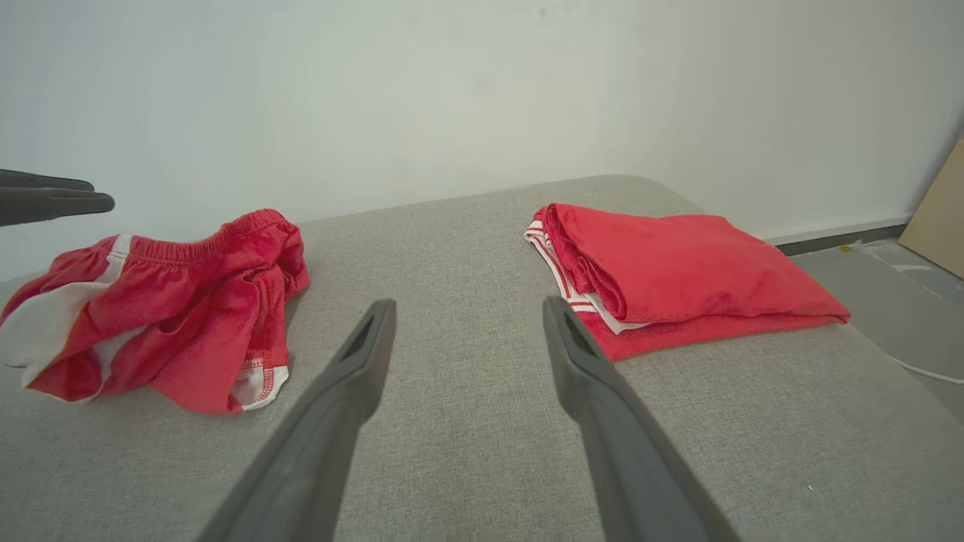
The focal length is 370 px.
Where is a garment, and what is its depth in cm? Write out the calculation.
Location: (189, 301)
Edges: (140, 236), (169, 398)
Span in the image = sqrt((169 - 140)**2 + (398 - 236)**2) = 165 px
True span ~ 11.6 cm
Depth = focal length * true span / span in the image = 370 * 11.6 / 165 = 26.0 cm
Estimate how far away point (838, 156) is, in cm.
71.8
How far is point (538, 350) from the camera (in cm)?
27.1
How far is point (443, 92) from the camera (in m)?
0.572
